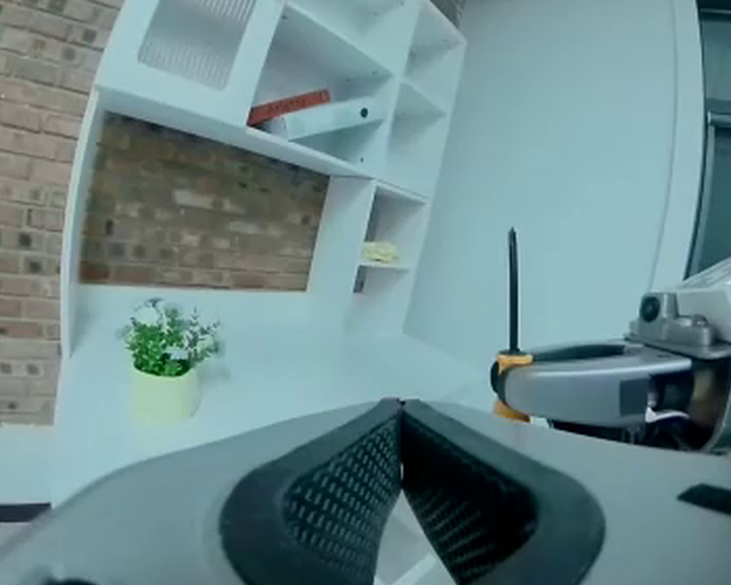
The camera sees the surface at (x=648, y=224) at a depth of 0.788 m.
The straight-line distance between the surface at (x=648, y=224) and the surface at (x=575, y=9) is 1.002 m.
The depth of the surface at (x=308, y=218) is 1.128 m.
Relative to the camera, the surface at (x=575, y=9) sits at a depth of 0.849 m.
The picture puts the surface at (x=579, y=130) at a depth of 0.918 m.
Looking through the camera, the surface at (x=324, y=266) is about 1.038 m away.
The distance from the surface at (x=308, y=218) to the surface at (x=579, y=130) is 1.076 m.
The distance of the surface at (x=224, y=222) from the surface at (x=324, y=266) is about 0.347 m.
